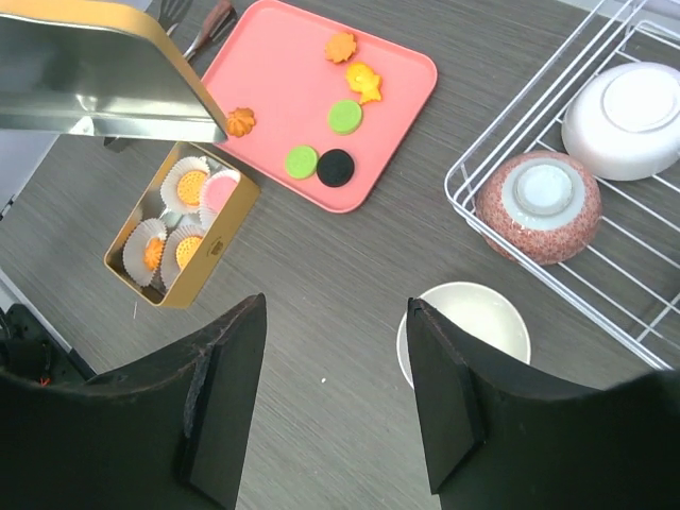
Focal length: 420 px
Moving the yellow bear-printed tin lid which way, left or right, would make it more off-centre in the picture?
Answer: left
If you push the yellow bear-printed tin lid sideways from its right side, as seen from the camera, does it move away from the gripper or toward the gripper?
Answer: away from the gripper
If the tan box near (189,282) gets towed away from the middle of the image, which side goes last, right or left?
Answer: right
